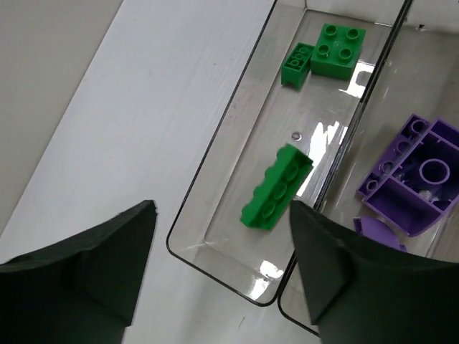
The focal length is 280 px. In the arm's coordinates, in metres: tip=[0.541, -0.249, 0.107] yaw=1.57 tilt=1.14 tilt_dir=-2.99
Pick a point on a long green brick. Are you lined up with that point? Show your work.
Long green brick: at (276, 188)
Spot straight below the gripper: (250, 215)
Error right in the image: about 0.020 m
Error up in the image: about 0.020 m
Image right, in the arm's axes = (cos(yaw), sin(yaw)) = (cos(1.57), sin(1.57)) = (0.001, 1.000)
Image up, in the arm's axes = (-sin(yaw), cos(yaw)) = (-1.000, 0.001)
Move = error right * image right + error up * image up = 0.020 * (0.001, 1.000) + 0.020 * (-1.000, 0.001) = (-0.020, 0.020) m
Target = tip + move = (0.541, -0.249) + (-0.020, 0.020) = (0.521, -0.229) m
Distance to move = sqrt((-0.020)^2 + 0.020^2) = 0.028 m
Lined up (within 0.02 m)? 0.028 >= 0.02, so no
